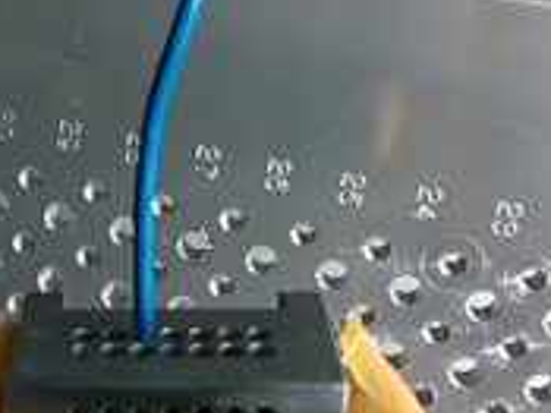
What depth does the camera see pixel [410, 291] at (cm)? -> 26.7 cm
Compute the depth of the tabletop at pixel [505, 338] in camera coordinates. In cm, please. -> 26.6 cm
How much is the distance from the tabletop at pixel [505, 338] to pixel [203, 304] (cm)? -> 8.3 cm
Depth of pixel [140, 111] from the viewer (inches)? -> 10.2 in
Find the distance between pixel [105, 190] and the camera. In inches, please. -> 10.5 in
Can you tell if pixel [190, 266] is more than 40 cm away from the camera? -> No
